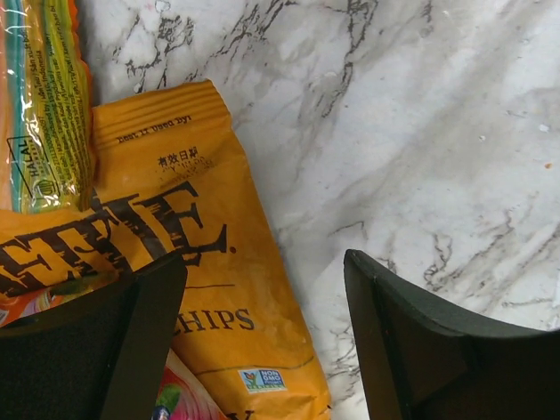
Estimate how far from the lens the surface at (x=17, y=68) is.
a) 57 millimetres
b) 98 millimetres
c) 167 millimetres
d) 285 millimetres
b) 98 millimetres
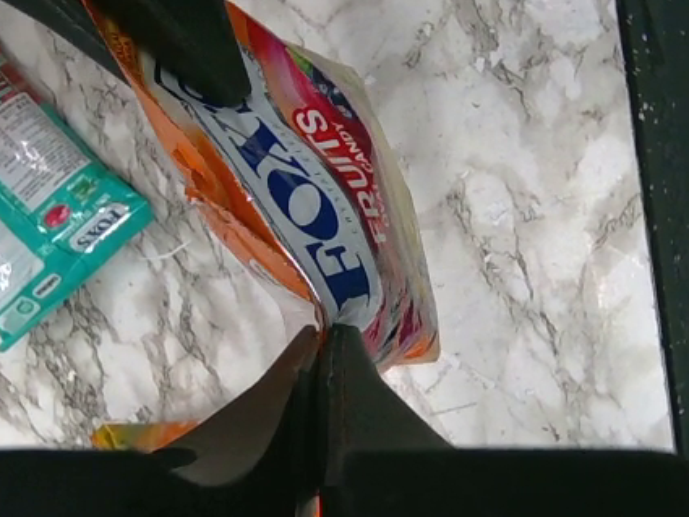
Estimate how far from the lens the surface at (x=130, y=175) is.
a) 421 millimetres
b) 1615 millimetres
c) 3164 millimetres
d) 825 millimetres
a) 421 millimetres
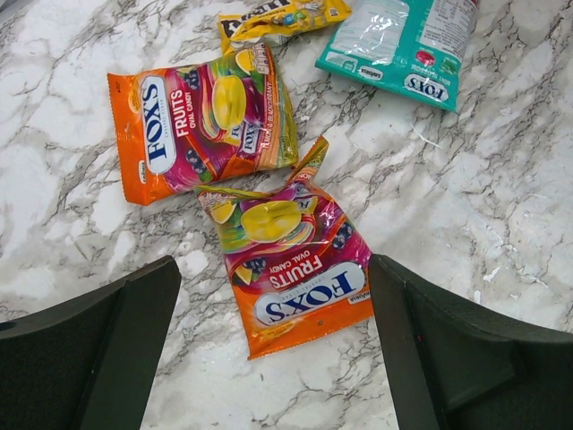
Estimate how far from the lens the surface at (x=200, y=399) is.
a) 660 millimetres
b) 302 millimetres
b) 302 millimetres
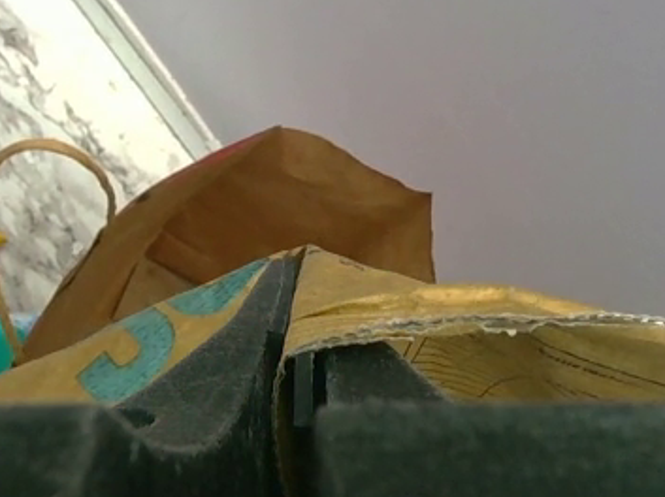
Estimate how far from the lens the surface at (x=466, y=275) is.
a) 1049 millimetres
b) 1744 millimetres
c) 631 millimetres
c) 631 millimetres
